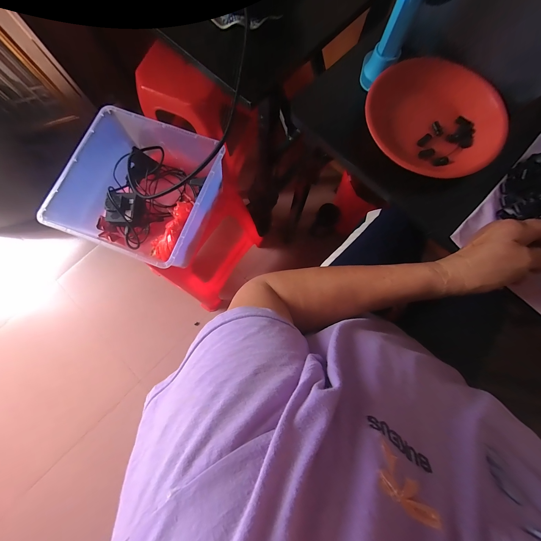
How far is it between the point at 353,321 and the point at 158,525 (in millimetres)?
227

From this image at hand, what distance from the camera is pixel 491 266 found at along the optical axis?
0.254 metres

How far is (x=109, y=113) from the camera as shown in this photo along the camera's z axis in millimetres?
542

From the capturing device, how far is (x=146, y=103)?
78.2cm

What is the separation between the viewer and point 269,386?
15.4 centimetres

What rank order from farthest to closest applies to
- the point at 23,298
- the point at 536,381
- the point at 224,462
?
the point at 23,298, the point at 536,381, the point at 224,462

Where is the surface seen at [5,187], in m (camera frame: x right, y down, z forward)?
(-1.126, -0.351, 1.011)

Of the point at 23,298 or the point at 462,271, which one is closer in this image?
the point at 462,271

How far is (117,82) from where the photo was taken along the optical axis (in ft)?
2.993

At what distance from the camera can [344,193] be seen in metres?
1.039

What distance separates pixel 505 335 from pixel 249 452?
0.721 metres

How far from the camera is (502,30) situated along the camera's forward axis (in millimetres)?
317

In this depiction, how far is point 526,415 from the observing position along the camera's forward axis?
0.616m

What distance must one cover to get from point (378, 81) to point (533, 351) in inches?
25.44

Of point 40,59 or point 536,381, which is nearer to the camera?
point 536,381

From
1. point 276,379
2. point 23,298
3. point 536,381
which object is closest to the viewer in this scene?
point 276,379

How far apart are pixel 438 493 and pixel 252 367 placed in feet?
0.416

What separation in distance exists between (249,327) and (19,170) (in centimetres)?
142.5

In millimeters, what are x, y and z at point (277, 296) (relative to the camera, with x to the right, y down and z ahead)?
(9, 32, 294)

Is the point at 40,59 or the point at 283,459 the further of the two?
the point at 40,59

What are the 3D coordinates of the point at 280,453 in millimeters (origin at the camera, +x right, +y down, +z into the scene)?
(5, 85, 111)

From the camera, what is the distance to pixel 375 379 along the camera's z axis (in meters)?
0.182

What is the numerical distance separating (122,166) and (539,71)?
0.796 metres
